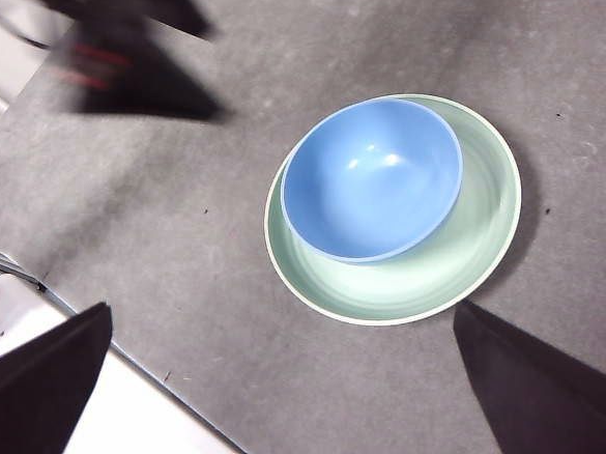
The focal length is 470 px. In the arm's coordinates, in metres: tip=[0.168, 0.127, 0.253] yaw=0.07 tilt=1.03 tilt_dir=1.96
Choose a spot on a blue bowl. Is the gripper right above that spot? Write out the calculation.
Blue bowl: pixel (372, 178)
Spot straight below the gripper: (452, 430)
Error right in the picture ≈ -0.027 m
Error up in the picture ≈ 0.196 m
Picture right, in the arm's axes = (cos(yaw), sin(yaw)) = (cos(0.07), sin(0.07)) = (0.998, 0.070)
Picture up, in the arm's axes = (-sin(yaw), cos(yaw)) = (-0.070, 0.998)
Move = error right × picture right + error up × picture up = -0.027 × (0.998, 0.070) + 0.196 × (-0.070, 0.998) = (-0.041, 0.194) m
Goal = tip + move = (0.168, 0.127) + (-0.041, 0.194) = (0.127, 0.321) m
Length of the move = √((-0.041)² + 0.194²) = 0.198 m
Lined up (within 0.02 m)? 0.198 ≥ 0.02, so no
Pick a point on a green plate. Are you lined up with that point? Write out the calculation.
Green plate: pixel (404, 288)
Spot straight below the gripper: (452, 430)
Error right in the picture ≈ -0.014 m
Error up in the picture ≈ 0.095 m
Picture right, in the arm's axes = (cos(yaw), sin(yaw)) = (cos(0.07), sin(0.07)) = (0.998, 0.070)
Picture up, in the arm's axes = (-sin(yaw), cos(yaw)) = (-0.070, 0.998)
Move = error right × picture right + error up × picture up = -0.014 × (0.998, 0.070) + 0.095 × (-0.070, 0.998) = (-0.021, 0.094) m
Goal = tip + move = (0.168, 0.127) + (-0.021, 0.094) = (0.147, 0.221) m
Length of the move = √((-0.021)² + 0.094²) = 0.096 m
Lined up (within 0.02 m)? 0.096 ≥ 0.02, so no
